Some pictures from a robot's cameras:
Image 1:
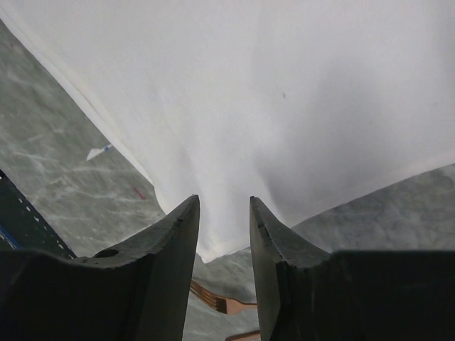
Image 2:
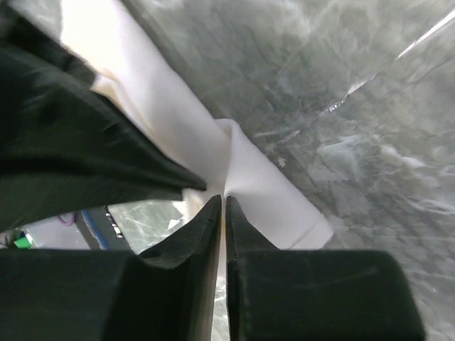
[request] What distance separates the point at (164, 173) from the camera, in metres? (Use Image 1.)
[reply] 0.225 m.
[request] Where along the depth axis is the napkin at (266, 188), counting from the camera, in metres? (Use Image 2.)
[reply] 0.159 m.
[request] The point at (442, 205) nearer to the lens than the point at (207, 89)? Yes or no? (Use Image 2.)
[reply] Yes.
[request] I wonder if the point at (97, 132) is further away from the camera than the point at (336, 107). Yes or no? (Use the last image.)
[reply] No.
